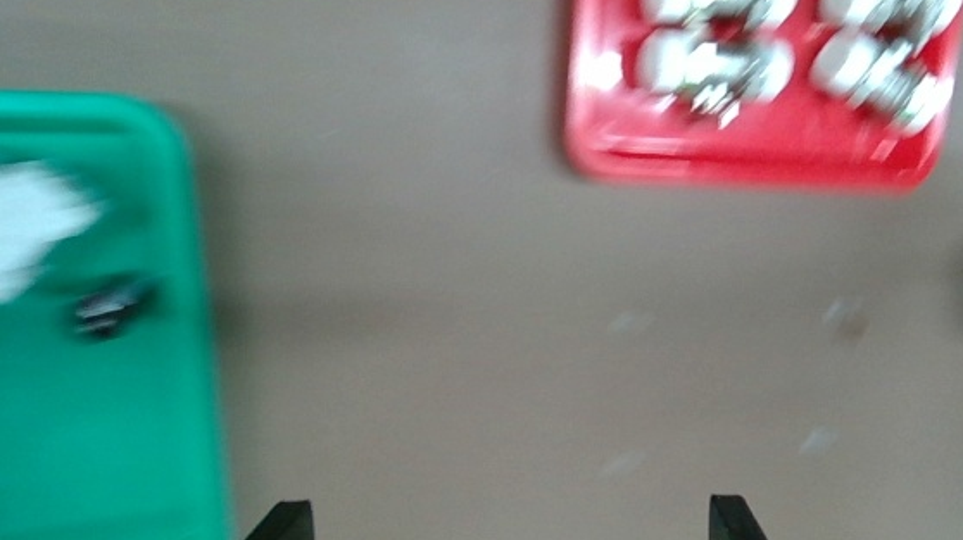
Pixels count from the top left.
[request] How far is it, along the gripper's heading, from the fingertips to the green tray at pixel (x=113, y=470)? In mm, please. No need to be exact. Reply in plain English.
[reply] Close to 276 millimeters.
[request] Test item: indicate whether the green tray is located left or right of the gripper. Reply in plain English.
[reply] I'm going with left.
